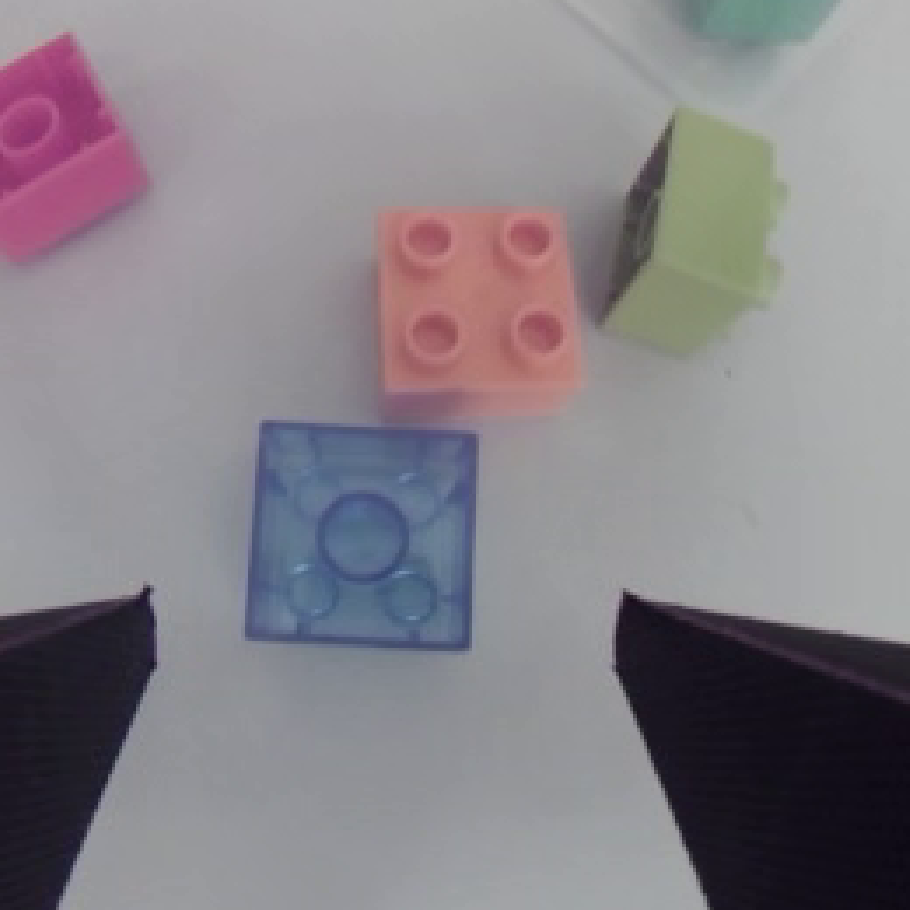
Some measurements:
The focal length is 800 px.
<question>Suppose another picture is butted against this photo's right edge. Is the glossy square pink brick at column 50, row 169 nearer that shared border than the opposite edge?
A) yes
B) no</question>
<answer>B</answer>
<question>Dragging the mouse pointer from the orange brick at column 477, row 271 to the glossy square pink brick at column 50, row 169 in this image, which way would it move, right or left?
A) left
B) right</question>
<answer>A</answer>
